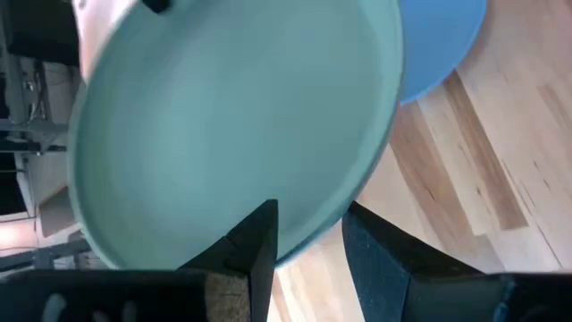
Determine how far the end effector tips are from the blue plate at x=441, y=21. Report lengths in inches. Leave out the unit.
10.8
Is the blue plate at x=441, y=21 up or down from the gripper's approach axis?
up
